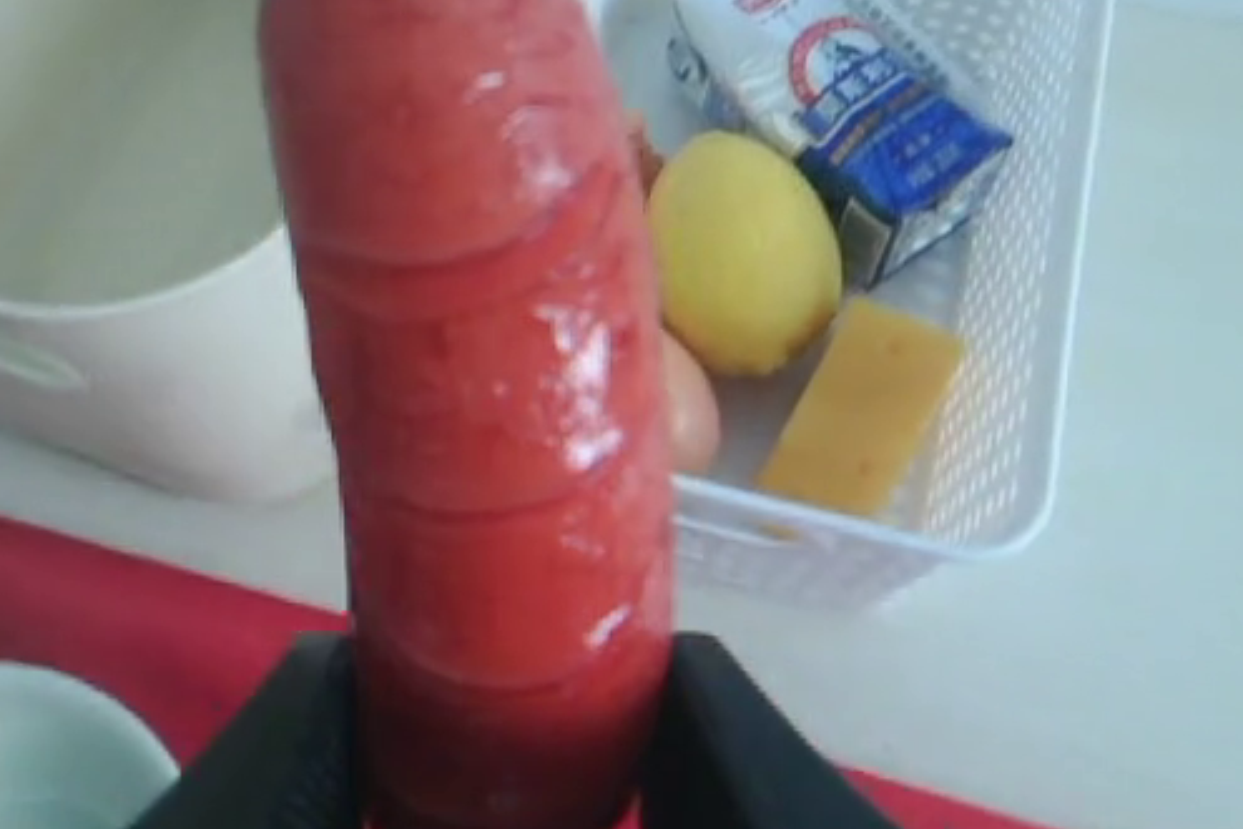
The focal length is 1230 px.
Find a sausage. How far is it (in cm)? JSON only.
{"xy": [455, 164], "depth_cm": 8.1}
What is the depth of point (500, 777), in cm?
9.5
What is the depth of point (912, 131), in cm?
35.2
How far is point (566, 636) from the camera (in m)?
0.093
